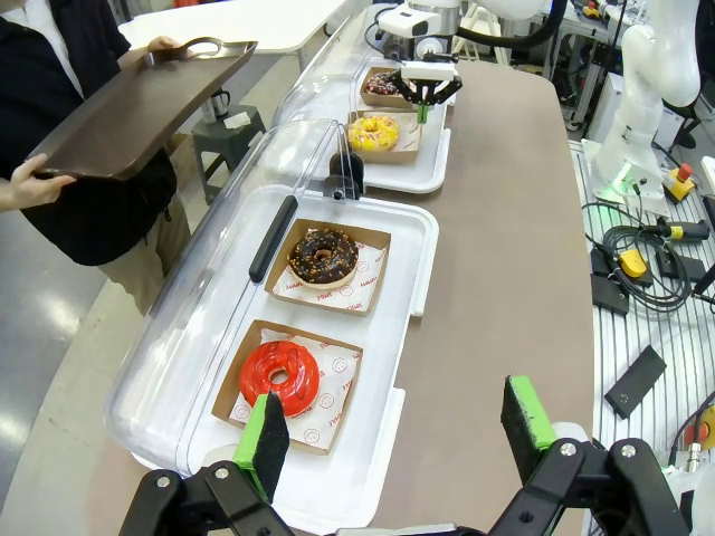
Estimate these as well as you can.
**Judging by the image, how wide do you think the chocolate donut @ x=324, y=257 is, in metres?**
Close to 0.089 m.

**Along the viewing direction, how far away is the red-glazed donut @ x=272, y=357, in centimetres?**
The camera is 45.0 cm from the red-glazed donut @ x=272, y=357.

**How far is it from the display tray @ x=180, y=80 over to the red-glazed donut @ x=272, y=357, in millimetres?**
Somewhere around 431 mm.

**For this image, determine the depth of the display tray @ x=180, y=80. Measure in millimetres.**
It's roughly 525 mm from the lens.

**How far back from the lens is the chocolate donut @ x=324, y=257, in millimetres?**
Looks like 536 mm.

